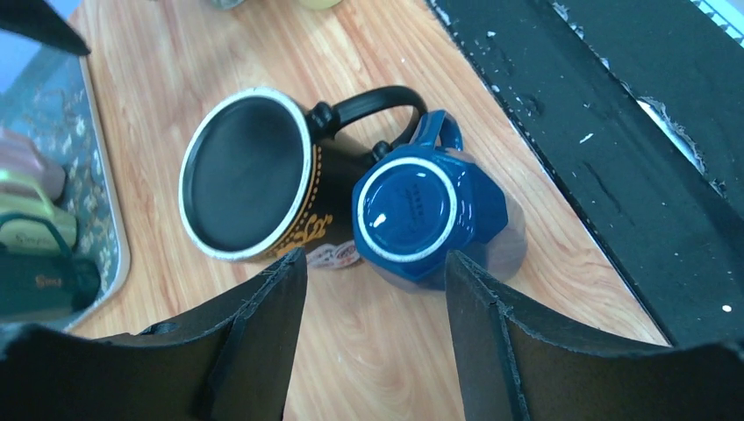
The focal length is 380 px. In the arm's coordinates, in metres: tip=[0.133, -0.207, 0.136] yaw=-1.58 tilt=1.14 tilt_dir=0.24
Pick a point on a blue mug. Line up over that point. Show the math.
Blue mug: pixel (432, 206)
Going straight down, the gripper lands at: (392, 261)
Error right in the image: about 0.018 m
Error up in the image: about 0.023 m
Image right, in the arm's axes = (cos(yaw), sin(yaw)) = (cos(-1.58), sin(-1.58)) = (-0.009, -1.000)
Image up, in the arm's axes = (-sin(yaw), cos(yaw)) = (1.000, -0.009)
Move = error right * image right + error up * image up = 0.018 * (-0.009, -1.000) + 0.023 * (1.000, -0.009) = (0.023, -0.018) m
Target = tip + move = (0.133, -0.207) + (0.023, -0.018) = (0.156, -0.225) m
Distance to move = sqrt(0.023^2 + (-0.018)^2) = 0.029 m
Lined up already (within 0.02 m)? 0.029 >= 0.02, so no
